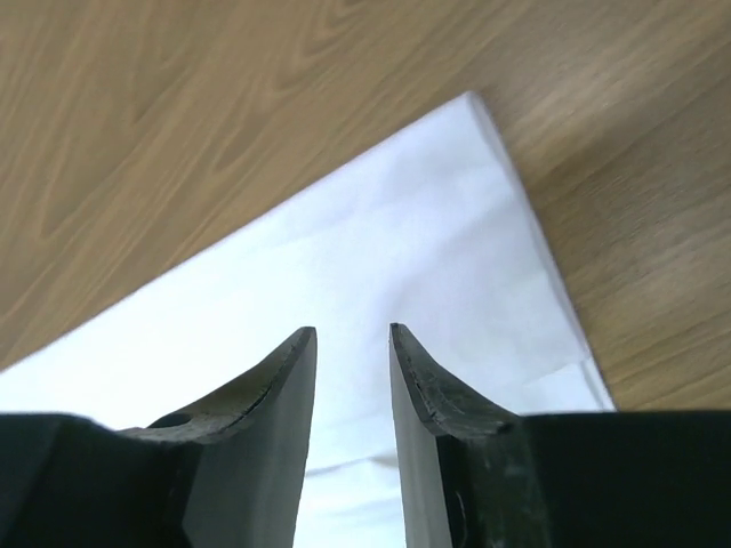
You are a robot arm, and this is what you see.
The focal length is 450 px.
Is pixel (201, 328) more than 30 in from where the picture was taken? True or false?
false
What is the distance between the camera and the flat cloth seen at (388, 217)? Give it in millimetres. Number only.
214
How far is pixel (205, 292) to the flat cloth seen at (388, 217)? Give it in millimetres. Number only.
126
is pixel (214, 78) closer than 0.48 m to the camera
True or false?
true
